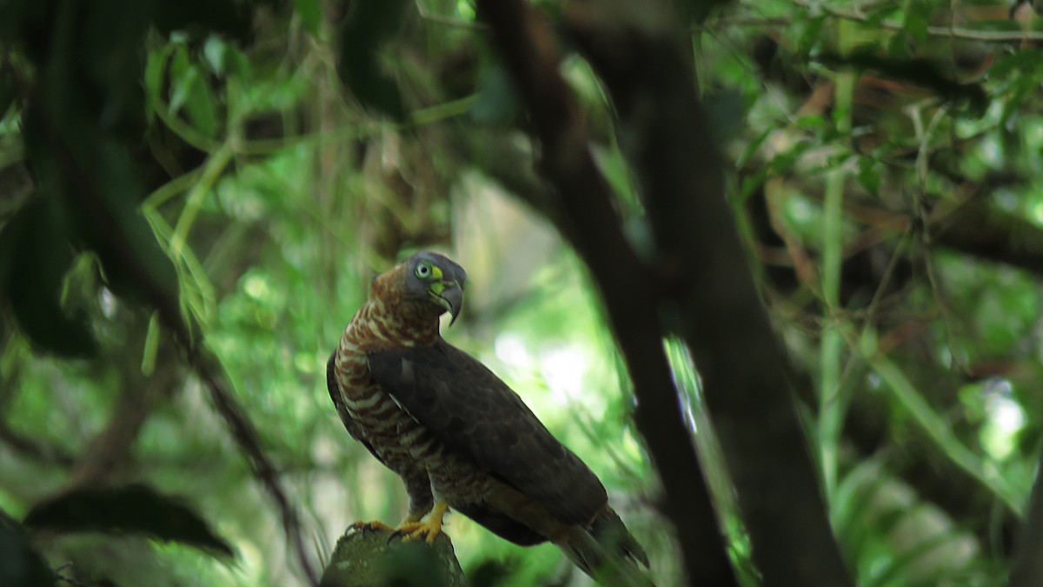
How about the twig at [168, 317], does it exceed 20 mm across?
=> No.
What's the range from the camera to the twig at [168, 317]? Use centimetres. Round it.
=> 97 cm.
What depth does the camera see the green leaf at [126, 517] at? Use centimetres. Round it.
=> 118 cm.
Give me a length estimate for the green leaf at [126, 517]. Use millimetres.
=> 149 mm.
